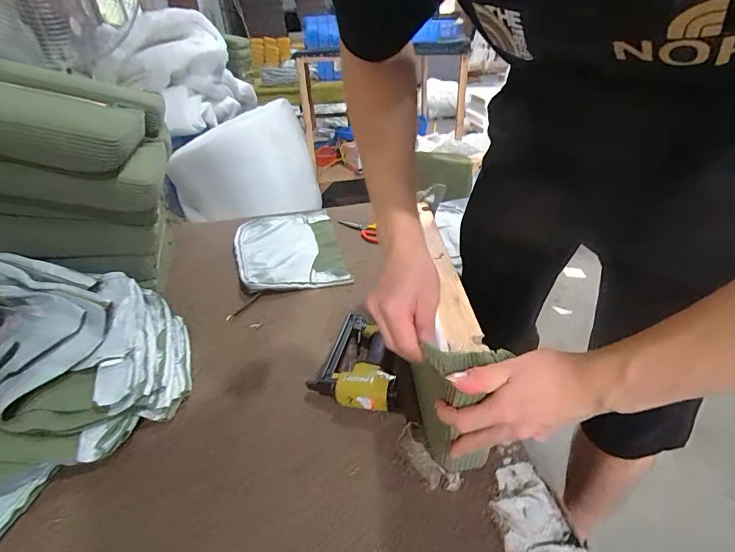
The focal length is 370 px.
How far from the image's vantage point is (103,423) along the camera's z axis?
50.4cm

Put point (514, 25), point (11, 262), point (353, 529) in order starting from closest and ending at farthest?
point (514, 25), point (353, 529), point (11, 262)

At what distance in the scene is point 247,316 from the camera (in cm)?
74.4

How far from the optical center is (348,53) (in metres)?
0.374

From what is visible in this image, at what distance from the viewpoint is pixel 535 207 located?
1.715 feet

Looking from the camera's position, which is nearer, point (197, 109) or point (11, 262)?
point (11, 262)

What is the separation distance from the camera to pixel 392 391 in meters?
0.537

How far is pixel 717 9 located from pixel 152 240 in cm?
80.4

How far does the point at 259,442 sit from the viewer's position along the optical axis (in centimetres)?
52.5

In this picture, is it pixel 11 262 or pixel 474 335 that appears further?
pixel 11 262

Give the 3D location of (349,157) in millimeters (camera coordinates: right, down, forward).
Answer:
(-93, -618, 1924)

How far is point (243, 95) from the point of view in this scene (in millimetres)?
2257

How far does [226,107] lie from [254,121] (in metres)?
0.531

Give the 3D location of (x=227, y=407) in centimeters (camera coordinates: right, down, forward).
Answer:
(-21.6, 20.3, 57.5)

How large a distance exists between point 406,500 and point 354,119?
443mm

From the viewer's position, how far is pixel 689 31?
0.162 m

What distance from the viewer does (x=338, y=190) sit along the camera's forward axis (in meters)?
1.863

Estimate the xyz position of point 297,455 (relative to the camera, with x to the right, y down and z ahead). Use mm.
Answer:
(-95, 244, 507)

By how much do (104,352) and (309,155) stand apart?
1403 millimetres

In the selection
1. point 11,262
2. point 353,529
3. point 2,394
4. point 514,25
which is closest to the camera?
point 514,25

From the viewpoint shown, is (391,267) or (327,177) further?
(327,177)

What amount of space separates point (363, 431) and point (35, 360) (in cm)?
45.7

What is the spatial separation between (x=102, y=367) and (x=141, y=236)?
27.8cm
